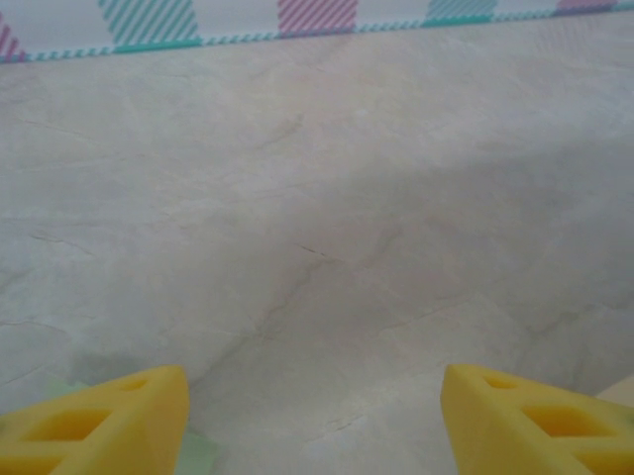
Is the point at (213, 330) more distant from the camera than 20cm?
a. No
b. Yes
Answer:
b
Looking at this photo, what's the depth of the point at (543, 216)?
a. 13cm
b. 20cm
c. 9cm
d. 30cm
Answer:
d
How far is the point at (26, 289) from where the picture was taken?
a. 35cm
b. 25cm
Answer:
b
Which is farther out, the point at (331, 171) or the point at (413, 67)?
a. the point at (413, 67)
b. the point at (331, 171)
Answer:
a
In this picture, how far from the camera is the point at (592, 182)?
a. 13cm
b. 21cm
c. 32cm
Answer:
c
What distance separates the point at (207, 138) from the camera?
a. 33cm
b. 66cm
Answer:
a
